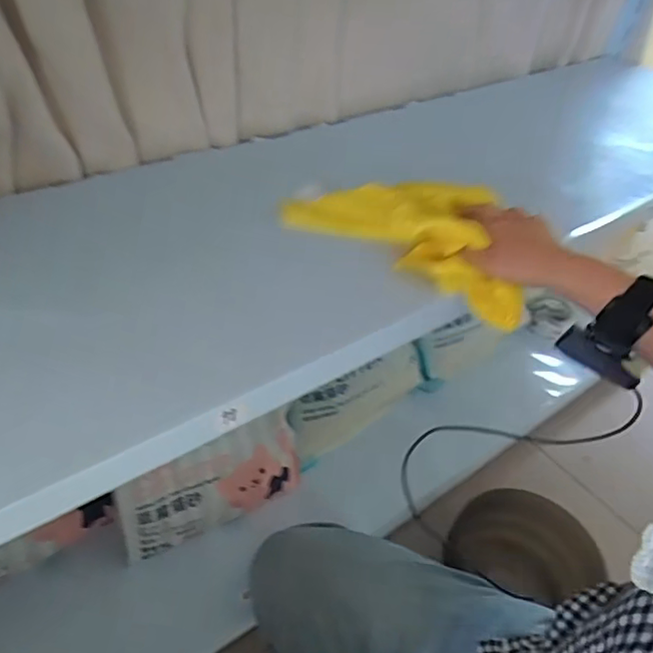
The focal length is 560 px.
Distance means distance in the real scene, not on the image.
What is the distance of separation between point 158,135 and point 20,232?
20.7cm

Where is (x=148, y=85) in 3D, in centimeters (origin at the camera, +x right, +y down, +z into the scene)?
(-20.9, -28.3, 64.7)

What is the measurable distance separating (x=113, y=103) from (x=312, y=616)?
610 millimetres

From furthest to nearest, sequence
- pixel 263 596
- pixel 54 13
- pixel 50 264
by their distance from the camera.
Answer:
pixel 263 596
pixel 50 264
pixel 54 13

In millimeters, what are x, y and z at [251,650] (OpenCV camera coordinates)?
(-97, 418, 715)

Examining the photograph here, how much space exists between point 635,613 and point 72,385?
51.3cm

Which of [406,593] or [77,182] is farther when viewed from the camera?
[77,182]

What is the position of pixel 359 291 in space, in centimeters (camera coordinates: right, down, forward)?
(3.5, -3.8, 62.1)

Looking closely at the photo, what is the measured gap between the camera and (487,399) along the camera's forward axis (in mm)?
1057

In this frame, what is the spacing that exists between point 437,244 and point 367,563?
0.340 metres

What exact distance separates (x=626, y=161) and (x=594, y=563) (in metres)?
0.627

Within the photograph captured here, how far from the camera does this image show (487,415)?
104.2 centimetres

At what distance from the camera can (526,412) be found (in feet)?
3.446

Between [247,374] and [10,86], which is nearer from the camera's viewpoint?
[10,86]

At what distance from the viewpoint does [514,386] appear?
41.78 inches

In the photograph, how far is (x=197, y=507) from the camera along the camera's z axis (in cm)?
75.1

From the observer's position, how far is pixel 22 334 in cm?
56.1

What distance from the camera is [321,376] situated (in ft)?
1.564

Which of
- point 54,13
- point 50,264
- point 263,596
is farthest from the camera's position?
point 263,596

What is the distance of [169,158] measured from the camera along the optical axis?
71.1 cm

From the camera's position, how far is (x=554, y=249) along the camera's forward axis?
0.521 meters

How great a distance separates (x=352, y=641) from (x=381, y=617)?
43mm

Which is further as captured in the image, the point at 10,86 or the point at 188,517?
the point at 188,517
